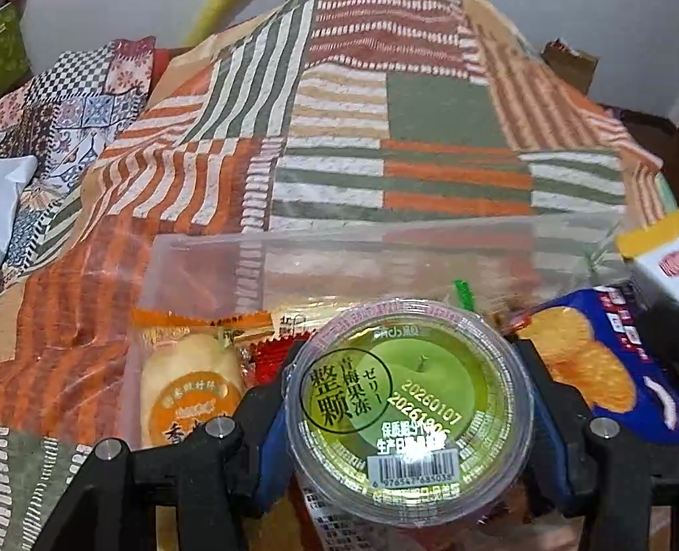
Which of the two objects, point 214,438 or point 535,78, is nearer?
point 214,438

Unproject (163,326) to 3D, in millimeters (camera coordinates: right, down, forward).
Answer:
(-63, 18, 133)

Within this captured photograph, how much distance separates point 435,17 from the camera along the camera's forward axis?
16.53 inches

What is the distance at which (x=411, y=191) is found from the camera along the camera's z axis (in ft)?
0.913

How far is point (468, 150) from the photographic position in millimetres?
319

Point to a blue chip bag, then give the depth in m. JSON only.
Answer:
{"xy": [618, 375], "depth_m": 0.095}

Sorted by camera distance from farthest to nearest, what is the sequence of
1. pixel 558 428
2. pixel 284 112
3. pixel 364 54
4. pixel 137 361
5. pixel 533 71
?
pixel 533 71 → pixel 364 54 → pixel 284 112 → pixel 137 361 → pixel 558 428

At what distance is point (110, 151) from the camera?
1.176ft

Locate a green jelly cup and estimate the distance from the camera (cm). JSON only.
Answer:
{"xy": [408, 407], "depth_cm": 8.7}

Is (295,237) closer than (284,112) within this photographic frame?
Yes

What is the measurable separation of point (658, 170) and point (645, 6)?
158.8 cm

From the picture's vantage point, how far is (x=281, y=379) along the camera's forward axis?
9.9cm

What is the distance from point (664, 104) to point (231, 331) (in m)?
2.455

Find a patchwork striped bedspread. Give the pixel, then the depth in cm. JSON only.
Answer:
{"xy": [414, 138], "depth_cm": 32.5}

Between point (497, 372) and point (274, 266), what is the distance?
18.8 centimetres

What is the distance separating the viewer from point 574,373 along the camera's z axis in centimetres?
9.8

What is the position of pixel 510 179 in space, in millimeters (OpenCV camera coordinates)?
(133, -75, 289)

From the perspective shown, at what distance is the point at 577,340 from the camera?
10.4cm

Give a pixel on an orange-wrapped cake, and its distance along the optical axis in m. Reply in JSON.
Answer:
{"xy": [187, 394], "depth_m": 0.106}

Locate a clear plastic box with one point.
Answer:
(349, 250)

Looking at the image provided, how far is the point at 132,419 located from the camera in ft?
0.374

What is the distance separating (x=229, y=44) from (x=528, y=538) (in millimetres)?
720
